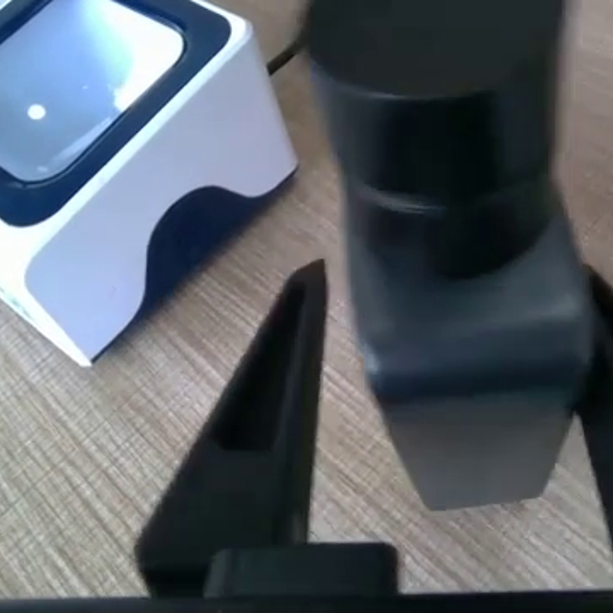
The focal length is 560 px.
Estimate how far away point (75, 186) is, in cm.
16.0
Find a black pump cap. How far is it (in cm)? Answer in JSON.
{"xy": [435, 68], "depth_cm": 5.6}
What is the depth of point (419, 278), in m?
0.080
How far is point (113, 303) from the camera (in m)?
0.183
